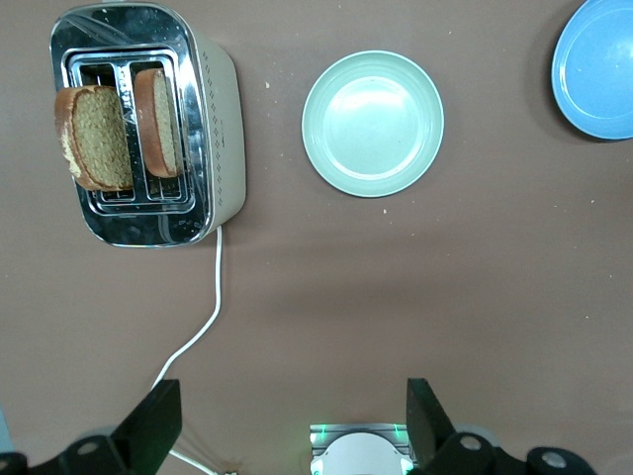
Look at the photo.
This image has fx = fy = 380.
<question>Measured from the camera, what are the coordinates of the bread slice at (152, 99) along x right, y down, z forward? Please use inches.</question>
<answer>(-6.0, -5.1, 13.7)</answer>
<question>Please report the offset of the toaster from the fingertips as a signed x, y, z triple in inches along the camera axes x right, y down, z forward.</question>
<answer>(-8.0, -10.1, 8.3)</answer>
